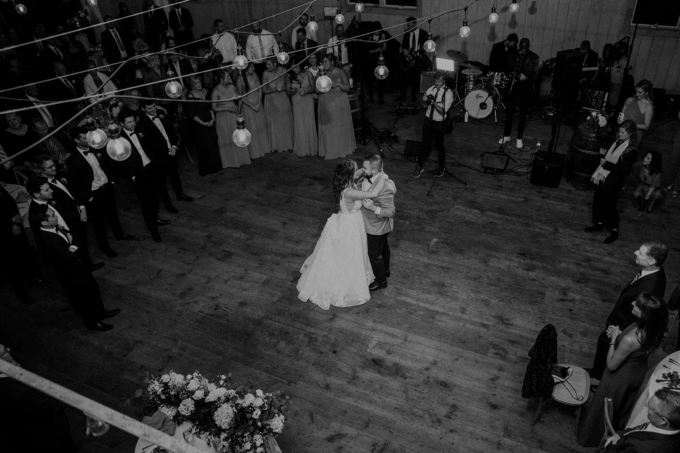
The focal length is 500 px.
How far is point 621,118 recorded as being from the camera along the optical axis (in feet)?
20.5

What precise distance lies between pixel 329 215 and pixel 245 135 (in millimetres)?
3244

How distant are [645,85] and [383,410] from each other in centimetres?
565

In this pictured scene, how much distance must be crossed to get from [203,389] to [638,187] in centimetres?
633

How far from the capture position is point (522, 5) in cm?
1026

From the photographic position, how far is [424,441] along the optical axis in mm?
4078

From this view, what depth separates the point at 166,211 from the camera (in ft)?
24.3

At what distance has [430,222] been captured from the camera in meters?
6.82

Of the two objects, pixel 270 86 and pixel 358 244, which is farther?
pixel 270 86

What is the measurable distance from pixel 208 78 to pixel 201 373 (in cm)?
599

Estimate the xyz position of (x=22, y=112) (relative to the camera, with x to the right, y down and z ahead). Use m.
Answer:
(-4.64, -1.67, 7.28)

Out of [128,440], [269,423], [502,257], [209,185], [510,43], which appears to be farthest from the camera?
[510,43]

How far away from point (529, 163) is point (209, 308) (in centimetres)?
555

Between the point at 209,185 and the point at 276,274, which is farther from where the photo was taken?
the point at 209,185

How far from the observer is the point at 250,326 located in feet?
17.4

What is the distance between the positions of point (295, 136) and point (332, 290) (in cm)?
395

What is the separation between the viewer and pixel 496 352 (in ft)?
15.9

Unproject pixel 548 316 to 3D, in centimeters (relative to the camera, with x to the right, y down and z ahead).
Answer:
(218, 94, 522)

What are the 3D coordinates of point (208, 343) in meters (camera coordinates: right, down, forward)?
(-1.36, 1.21, 5.12)

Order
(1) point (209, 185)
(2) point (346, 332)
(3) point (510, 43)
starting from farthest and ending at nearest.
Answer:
(3) point (510, 43)
(1) point (209, 185)
(2) point (346, 332)

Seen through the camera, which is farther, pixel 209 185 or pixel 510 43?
pixel 510 43

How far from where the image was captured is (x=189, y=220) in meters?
7.21

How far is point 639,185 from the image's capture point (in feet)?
22.2
